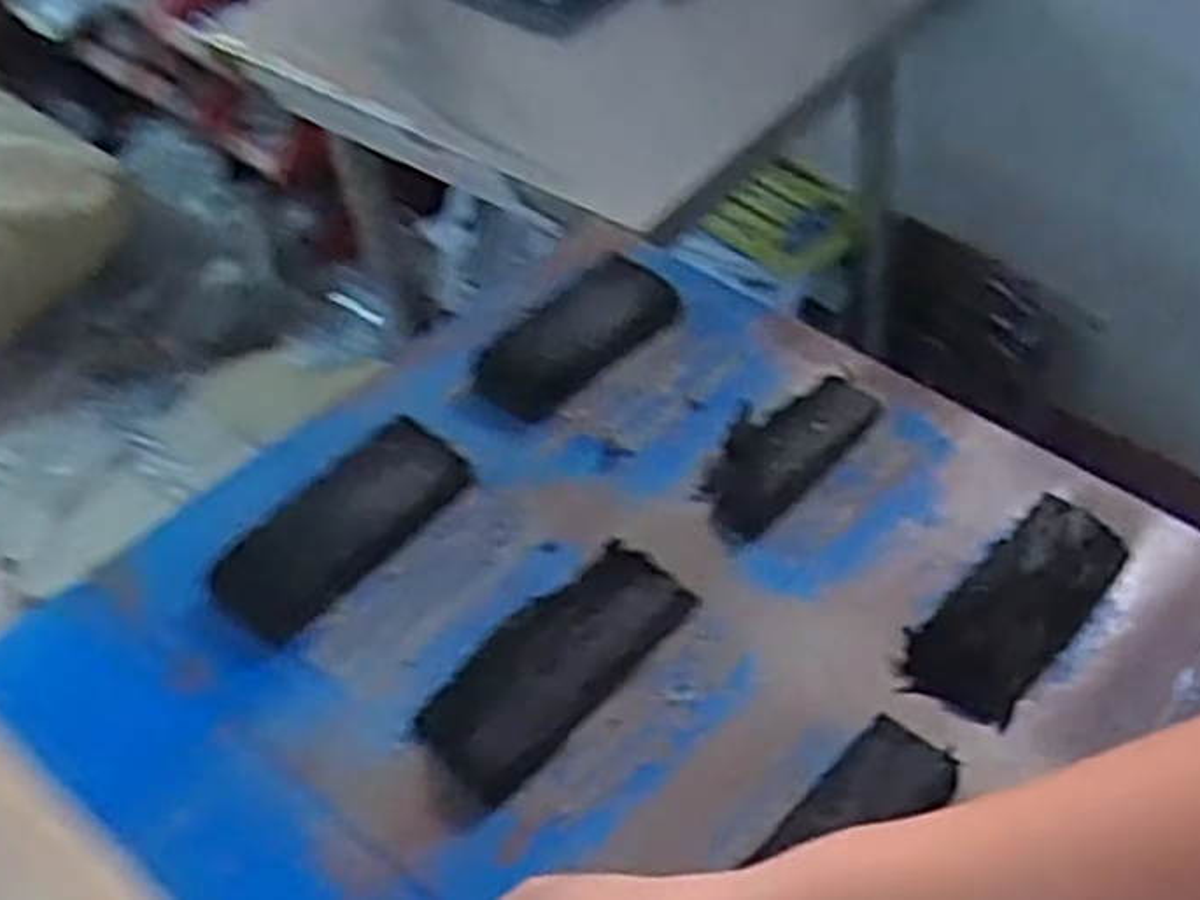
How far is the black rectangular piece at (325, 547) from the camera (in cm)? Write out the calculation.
Edges: (230, 618), (440, 438)
Real size ≈ 14.8 cm
Apparent size = √((440 - 230)² + (618 - 438)²) = 277 px
Focal length ≈ 1290 px
Distance from the camera = focal length · real size / apparent size = 1290 · 14.8 / 277 = 68.9 cm
